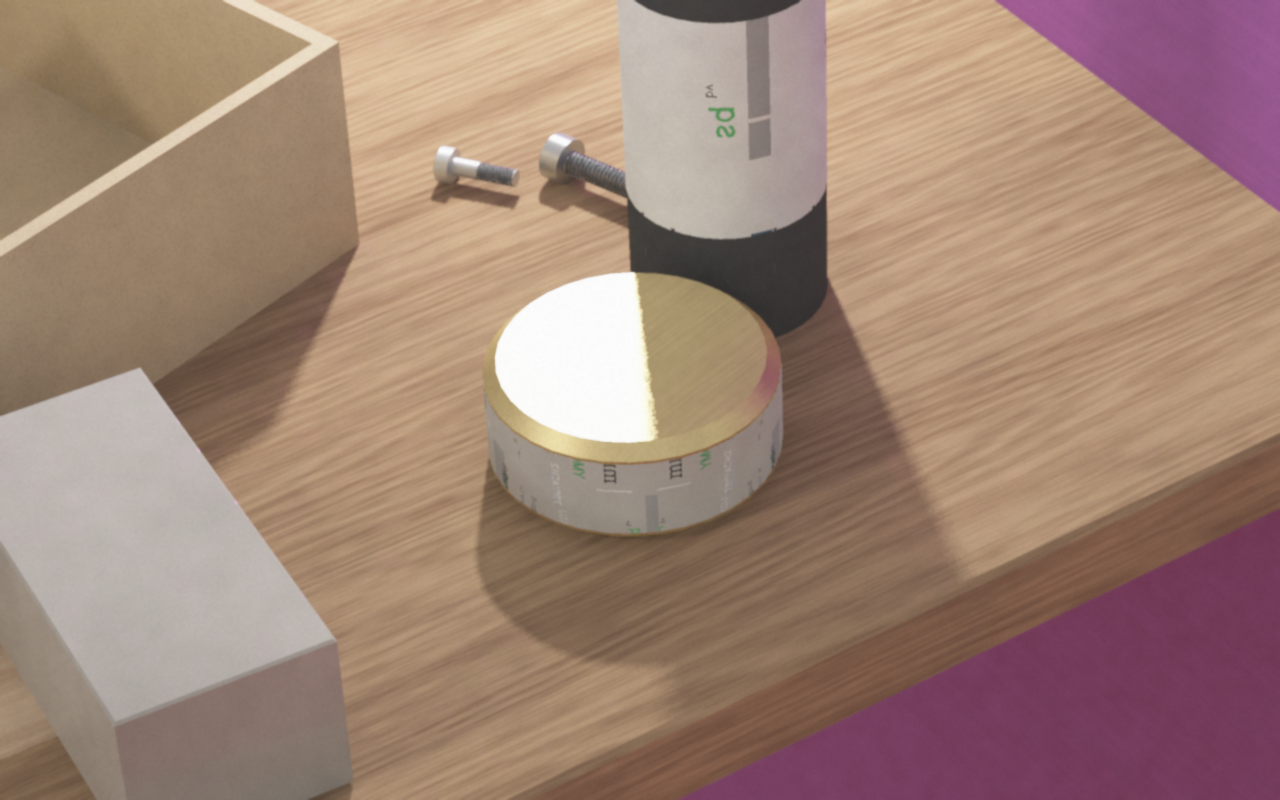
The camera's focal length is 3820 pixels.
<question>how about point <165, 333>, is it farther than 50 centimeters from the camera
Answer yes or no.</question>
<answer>Yes</answer>
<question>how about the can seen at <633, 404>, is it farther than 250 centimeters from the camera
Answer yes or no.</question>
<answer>No</answer>
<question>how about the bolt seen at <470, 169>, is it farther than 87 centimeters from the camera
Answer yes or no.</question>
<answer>Yes</answer>
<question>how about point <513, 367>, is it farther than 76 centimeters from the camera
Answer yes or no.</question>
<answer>Yes</answer>
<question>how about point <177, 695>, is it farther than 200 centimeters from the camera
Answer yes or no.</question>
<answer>No</answer>
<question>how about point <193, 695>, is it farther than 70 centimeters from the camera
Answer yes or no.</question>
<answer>Yes</answer>
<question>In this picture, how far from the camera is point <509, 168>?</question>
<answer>120.4 centimeters</answer>
